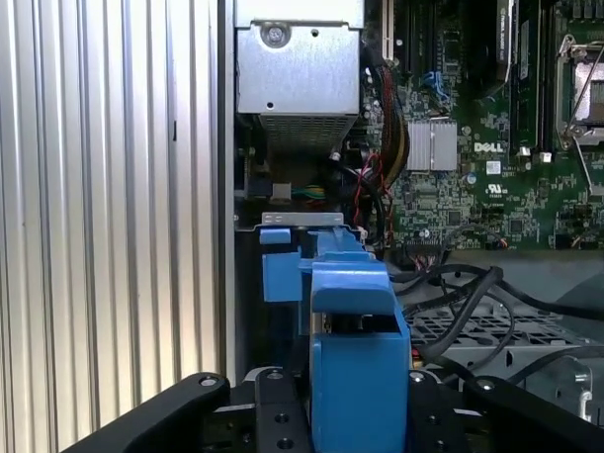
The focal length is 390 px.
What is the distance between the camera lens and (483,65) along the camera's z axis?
0.982 feet

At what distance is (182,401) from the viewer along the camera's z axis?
98mm

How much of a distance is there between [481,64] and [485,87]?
20 mm

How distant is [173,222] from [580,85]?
38.9cm

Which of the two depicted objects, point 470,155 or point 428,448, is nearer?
point 428,448

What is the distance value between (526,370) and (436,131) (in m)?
0.202

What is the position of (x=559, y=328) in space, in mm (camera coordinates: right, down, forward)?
(206, 82, 308)

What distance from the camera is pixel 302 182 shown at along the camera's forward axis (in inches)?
13.60

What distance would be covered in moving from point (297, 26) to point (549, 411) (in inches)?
7.54

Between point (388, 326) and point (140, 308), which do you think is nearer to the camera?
point (388, 326)

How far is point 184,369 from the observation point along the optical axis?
36.0cm

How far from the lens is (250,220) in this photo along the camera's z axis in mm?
226

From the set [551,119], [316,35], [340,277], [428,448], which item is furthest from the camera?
[551,119]

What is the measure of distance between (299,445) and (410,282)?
11.38 inches

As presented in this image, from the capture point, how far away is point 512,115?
1.137 feet

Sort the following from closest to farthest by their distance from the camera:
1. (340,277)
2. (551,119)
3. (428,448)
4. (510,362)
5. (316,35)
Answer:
(428,448), (340,277), (316,35), (510,362), (551,119)

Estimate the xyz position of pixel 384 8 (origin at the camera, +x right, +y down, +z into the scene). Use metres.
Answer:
(0.070, -0.187, 0.335)

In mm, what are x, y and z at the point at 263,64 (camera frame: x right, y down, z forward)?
(-19, -82, 198)

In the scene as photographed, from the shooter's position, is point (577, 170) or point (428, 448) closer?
point (428, 448)

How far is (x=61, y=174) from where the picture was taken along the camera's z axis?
0.349 m

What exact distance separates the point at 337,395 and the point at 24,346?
0.367 metres

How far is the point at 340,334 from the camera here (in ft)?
0.338

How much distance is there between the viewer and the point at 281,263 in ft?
0.692
